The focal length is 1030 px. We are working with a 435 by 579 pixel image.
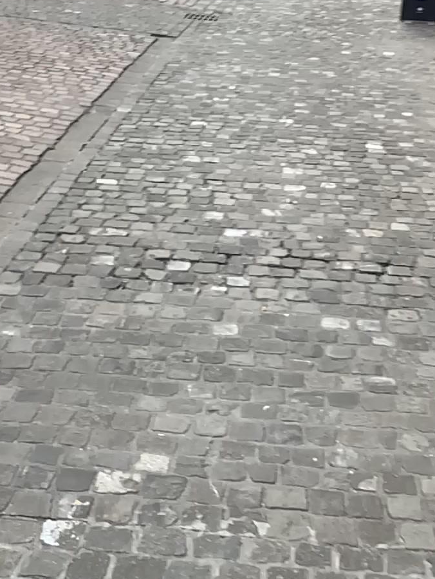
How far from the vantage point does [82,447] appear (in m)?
2.61

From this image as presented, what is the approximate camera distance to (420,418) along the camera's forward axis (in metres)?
2.82

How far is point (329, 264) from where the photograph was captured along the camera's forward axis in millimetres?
3884

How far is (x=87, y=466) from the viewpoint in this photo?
2527 mm

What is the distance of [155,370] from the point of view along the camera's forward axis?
303 cm

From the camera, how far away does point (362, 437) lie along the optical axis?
107 inches

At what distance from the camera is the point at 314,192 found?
15.5ft

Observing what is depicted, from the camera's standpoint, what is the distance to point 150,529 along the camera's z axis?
2304mm

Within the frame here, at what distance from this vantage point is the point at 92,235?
4.04 m
